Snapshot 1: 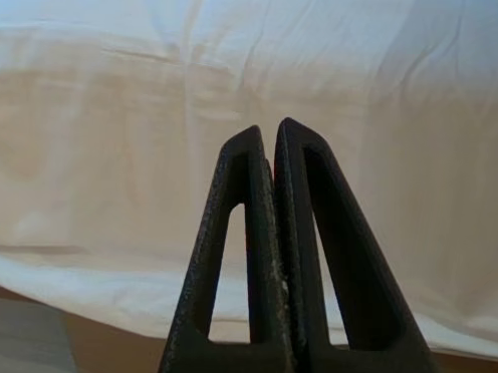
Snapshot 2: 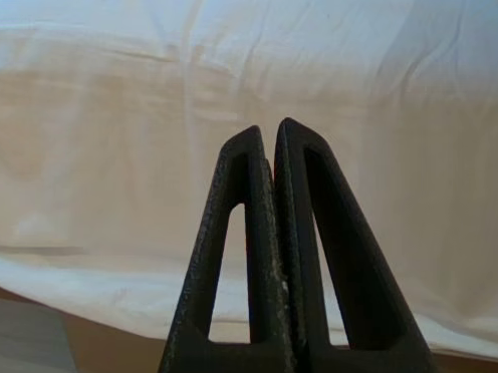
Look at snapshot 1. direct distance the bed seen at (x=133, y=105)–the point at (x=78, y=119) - 0.05 meters
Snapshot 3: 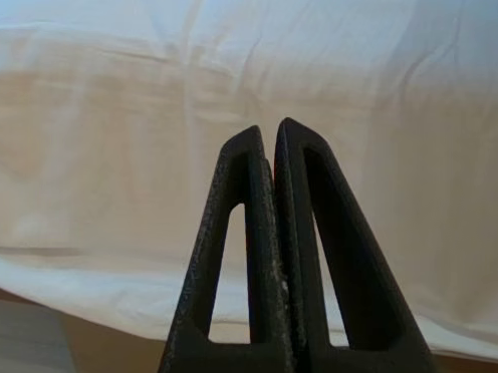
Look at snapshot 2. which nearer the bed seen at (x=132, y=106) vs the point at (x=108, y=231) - the bed seen at (x=132, y=106)
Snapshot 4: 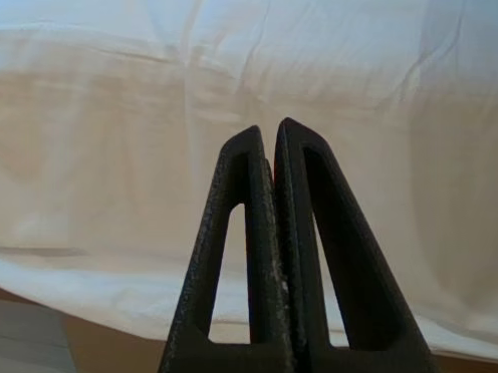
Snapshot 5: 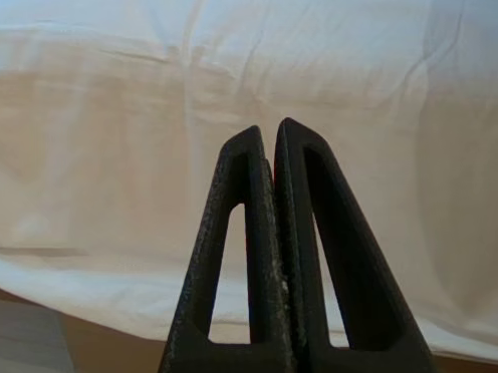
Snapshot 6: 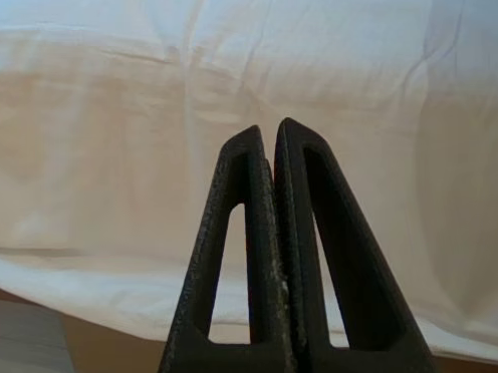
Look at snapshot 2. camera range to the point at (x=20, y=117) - 0.52 meters
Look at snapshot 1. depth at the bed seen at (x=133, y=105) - 0.49 meters
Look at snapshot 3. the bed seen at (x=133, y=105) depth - 0.49 meters
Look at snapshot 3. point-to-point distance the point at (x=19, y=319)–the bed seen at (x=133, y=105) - 0.57 meters
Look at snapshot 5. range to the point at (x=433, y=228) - 0.49 meters
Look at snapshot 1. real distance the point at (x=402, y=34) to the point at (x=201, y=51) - 0.14 meters
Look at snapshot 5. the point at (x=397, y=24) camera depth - 0.46 meters
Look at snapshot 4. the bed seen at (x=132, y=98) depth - 0.49 meters
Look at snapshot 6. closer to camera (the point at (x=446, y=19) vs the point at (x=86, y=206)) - the point at (x=446, y=19)
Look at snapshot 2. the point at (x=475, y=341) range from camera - 0.53 meters
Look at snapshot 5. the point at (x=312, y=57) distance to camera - 0.45 meters
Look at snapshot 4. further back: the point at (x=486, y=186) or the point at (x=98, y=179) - the point at (x=98, y=179)
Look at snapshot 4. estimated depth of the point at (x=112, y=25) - 0.48 meters
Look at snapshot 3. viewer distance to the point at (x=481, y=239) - 0.49 meters
